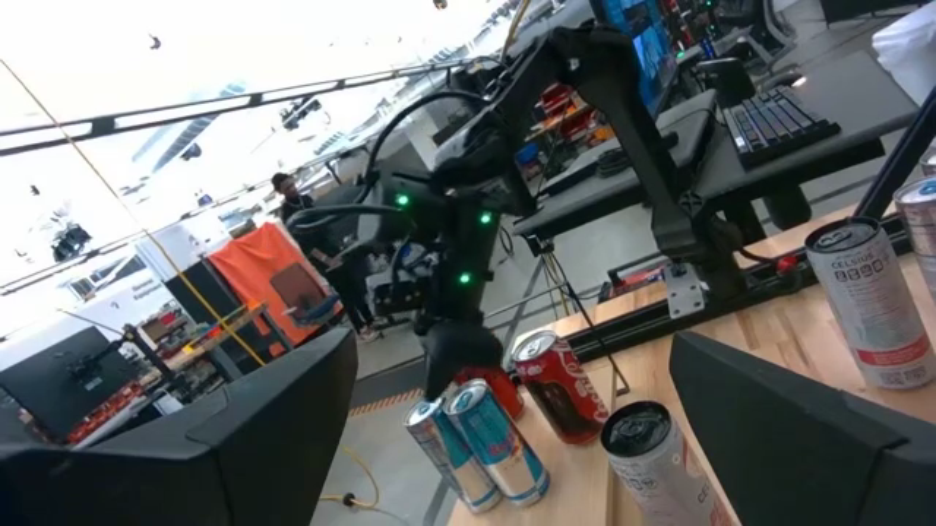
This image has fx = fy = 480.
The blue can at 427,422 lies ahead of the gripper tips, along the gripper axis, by 31.0 cm.
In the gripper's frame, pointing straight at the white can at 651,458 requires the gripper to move down.
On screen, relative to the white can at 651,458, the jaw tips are higher.
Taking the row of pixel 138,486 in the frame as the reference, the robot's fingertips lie above it.
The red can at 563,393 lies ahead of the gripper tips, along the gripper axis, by 33.2 cm.
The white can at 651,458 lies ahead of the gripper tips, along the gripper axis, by 16.4 cm.
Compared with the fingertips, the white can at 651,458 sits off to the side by 11.3 cm right.
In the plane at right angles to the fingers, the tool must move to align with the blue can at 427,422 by 5.7 cm left and 26.4 cm down.
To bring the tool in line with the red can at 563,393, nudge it right.
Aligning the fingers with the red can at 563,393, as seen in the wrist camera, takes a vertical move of 24.3 cm down.
